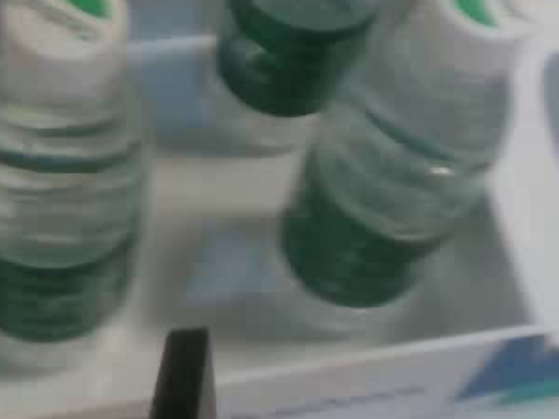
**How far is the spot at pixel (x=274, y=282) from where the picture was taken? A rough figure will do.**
0.47 metres

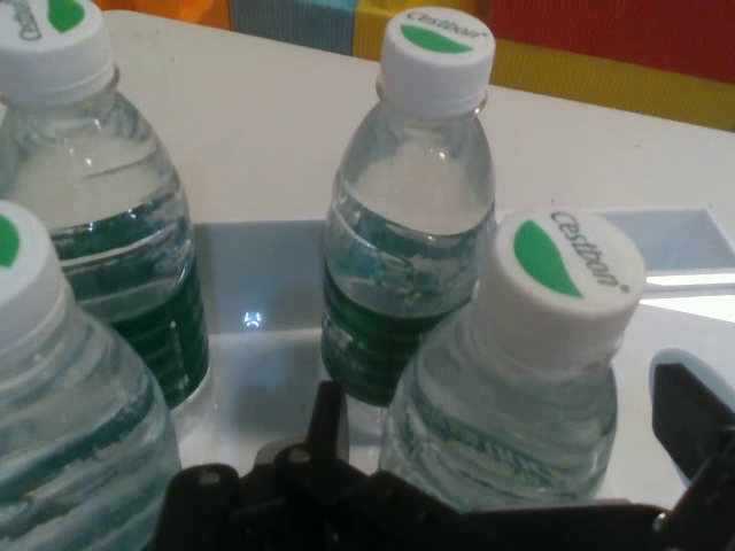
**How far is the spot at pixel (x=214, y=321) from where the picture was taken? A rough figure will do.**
0.34 metres

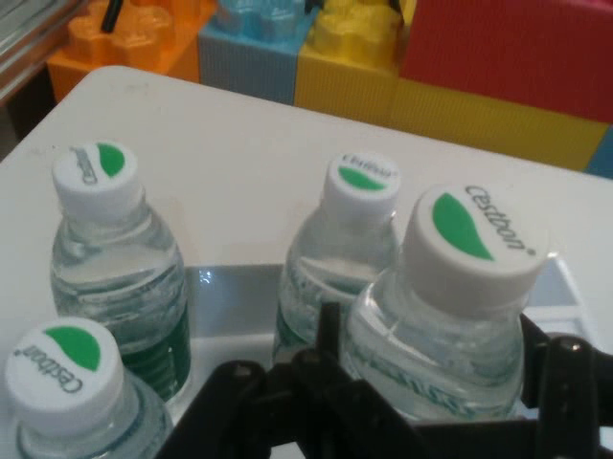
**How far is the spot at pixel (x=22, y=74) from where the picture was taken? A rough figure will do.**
0.73 metres

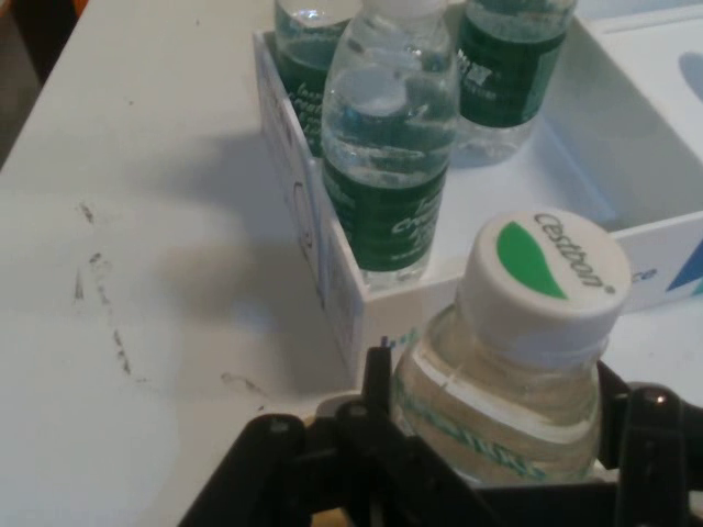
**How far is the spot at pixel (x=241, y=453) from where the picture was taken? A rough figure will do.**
0.12 metres

